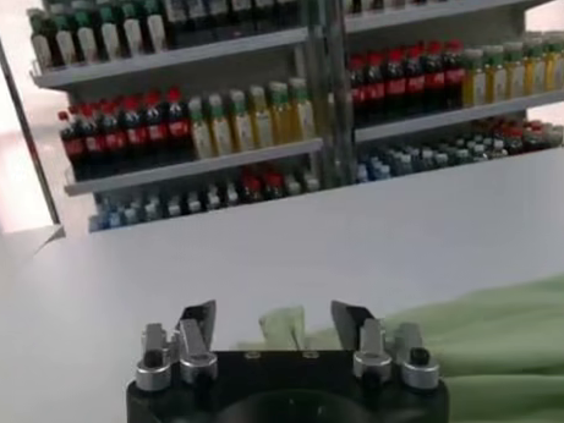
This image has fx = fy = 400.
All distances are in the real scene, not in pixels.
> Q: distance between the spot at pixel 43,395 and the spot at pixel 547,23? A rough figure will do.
2.2 m
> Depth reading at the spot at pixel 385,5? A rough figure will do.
1.4 m
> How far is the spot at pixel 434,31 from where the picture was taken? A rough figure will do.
1.7 m
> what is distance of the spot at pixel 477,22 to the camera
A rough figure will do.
1.7 m
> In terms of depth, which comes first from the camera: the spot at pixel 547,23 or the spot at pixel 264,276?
the spot at pixel 264,276
